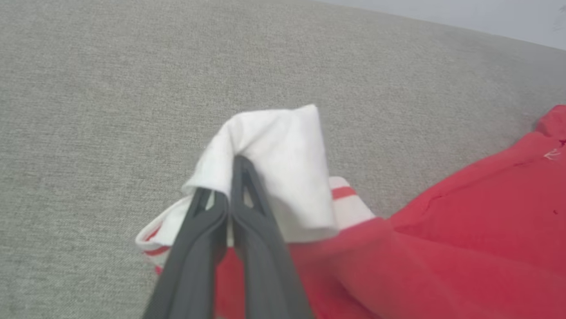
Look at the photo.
- please estimate depth for the point at (x=205, y=124)
Answer in centimeters. Number only.
= 21.5
- What is the true 3D distance from the point at (x=205, y=124) to the point at (x=216, y=15), in centimeters? Number only.
= 16.7
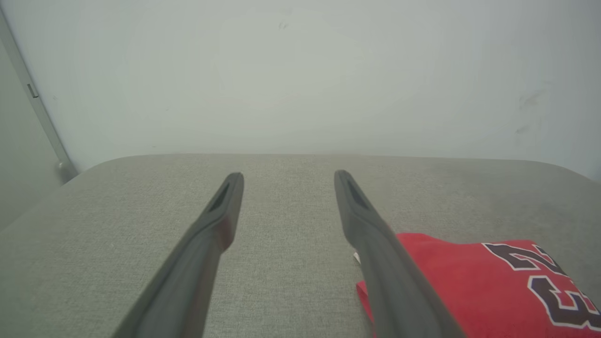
- please estimate depth for the point at (x=319, y=324)
Answer in centimeters. Number only.
= 20.1
- What is the true 3D distance from the point at (x=228, y=274) to the point at (x=290, y=178), in centimeters? Number only.
= 19.7
